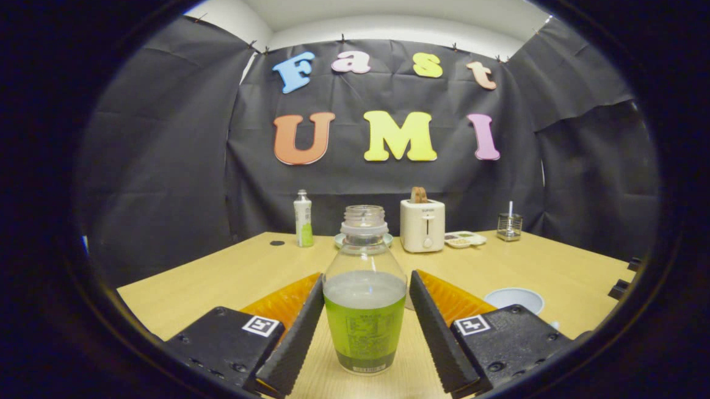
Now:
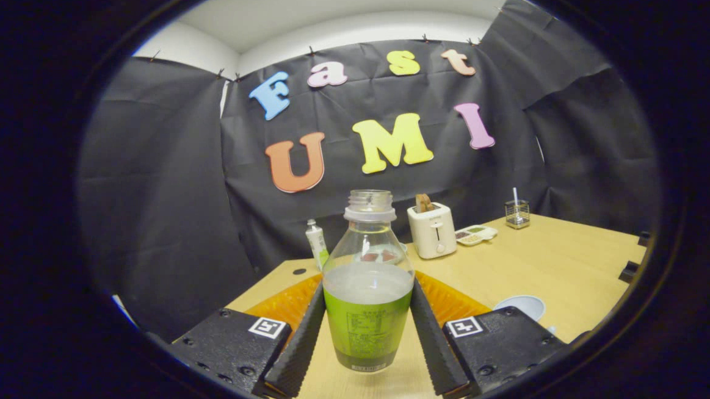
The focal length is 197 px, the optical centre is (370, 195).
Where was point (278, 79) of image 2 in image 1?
[304, 58]
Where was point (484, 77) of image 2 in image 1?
[503, 94]
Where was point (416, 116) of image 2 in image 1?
[428, 116]
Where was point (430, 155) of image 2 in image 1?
[433, 155]
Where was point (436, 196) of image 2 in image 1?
[431, 195]
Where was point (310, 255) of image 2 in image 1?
[292, 227]
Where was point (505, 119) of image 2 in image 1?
[514, 138]
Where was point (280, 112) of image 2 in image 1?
[298, 88]
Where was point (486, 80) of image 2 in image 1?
[504, 97]
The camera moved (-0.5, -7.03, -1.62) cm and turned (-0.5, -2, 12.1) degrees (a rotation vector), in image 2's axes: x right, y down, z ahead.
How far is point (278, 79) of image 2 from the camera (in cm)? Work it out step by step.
In image 1: (304, 58)
Lens distortion: too large to triangulate
Depth by eye ≈ 91.0 cm
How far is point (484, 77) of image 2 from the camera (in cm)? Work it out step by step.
In image 1: (503, 94)
Lens distortion: too large to triangulate
Depth by eye ≈ 85.9 cm
